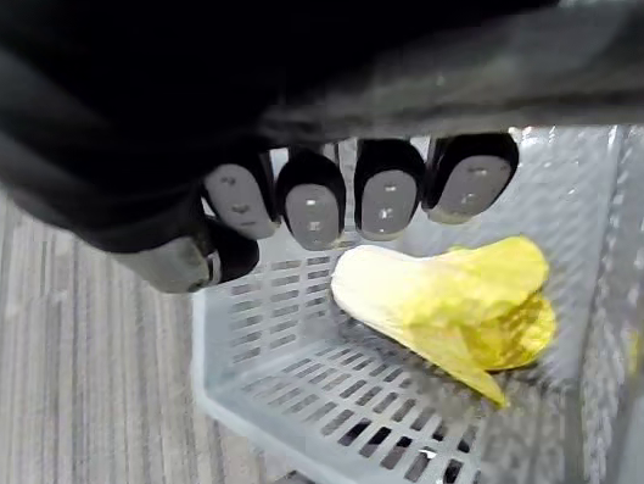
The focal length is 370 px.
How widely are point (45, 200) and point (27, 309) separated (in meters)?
1.099

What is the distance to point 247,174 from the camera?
0.083 metres

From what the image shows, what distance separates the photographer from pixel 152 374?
75.2 cm

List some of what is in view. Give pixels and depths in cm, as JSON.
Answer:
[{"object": "grey plastic basket", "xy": [302, 370], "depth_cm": 29.8}]

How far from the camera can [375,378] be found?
286mm

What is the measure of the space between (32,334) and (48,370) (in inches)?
4.40

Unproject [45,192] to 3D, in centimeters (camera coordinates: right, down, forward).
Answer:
(-4.8, -0.9, 6.3)

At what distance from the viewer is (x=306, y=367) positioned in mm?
302

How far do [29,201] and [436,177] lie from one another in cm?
8.6

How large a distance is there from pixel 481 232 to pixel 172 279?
299 millimetres

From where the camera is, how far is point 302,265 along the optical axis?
32.4cm

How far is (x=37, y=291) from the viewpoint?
3.012 ft

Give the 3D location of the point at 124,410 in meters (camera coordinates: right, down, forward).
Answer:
(-0.407, 0.347, 0.740)

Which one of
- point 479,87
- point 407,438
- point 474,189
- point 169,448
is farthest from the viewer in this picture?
point 169,448

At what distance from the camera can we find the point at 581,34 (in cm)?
4.8

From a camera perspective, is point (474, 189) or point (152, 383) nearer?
point (474, 189)

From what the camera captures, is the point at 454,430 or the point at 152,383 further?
the point at 152,383

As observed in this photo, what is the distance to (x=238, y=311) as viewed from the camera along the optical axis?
27.6 cm
